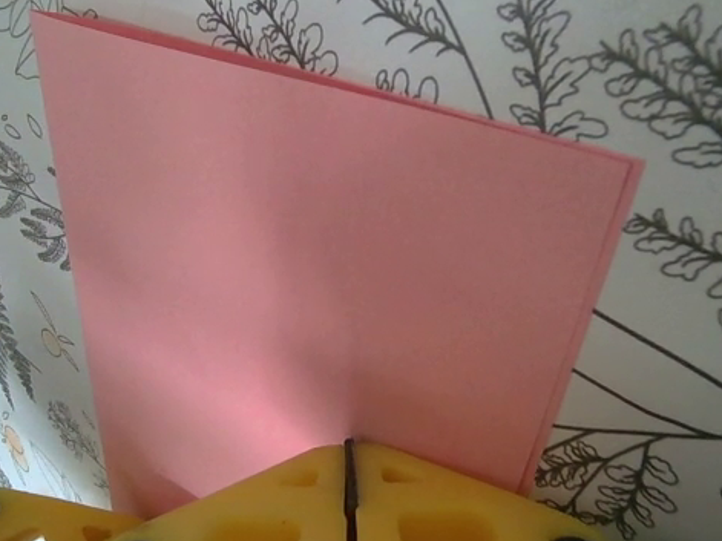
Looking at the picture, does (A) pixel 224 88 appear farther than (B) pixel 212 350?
No

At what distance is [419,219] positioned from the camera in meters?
0.071

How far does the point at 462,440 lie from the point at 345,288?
25 mm

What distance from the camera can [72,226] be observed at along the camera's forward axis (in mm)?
120

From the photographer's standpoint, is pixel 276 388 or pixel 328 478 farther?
pixel 276 388

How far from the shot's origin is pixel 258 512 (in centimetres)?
7.1

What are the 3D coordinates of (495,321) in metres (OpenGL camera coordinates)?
(0.016, -0.006, -0.070)

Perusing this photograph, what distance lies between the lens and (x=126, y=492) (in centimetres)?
15.1

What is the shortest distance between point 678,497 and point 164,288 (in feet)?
0.275

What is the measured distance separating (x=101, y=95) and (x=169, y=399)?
6.0 centimetres

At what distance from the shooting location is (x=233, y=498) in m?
0.073

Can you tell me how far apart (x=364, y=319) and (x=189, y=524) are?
0.108 feet

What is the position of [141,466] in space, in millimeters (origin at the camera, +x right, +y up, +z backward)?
(-51, -46, -140)

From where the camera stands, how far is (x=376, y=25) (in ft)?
0.217

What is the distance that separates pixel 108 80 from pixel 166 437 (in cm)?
7.4

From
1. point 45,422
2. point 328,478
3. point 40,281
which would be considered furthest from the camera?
point 45,422

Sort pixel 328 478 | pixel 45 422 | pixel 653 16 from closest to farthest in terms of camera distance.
1. pixel 653 16
2. pixel 328 478
3. pixel 45 422

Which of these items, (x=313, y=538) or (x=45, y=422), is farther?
(x=45, y=422)

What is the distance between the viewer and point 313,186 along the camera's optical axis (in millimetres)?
78

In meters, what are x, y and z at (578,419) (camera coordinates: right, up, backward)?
(0.025, -0.017, -0.069)

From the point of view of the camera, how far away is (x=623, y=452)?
68 mm

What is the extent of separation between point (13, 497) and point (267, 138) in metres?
0.103

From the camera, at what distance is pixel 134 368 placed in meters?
0.125
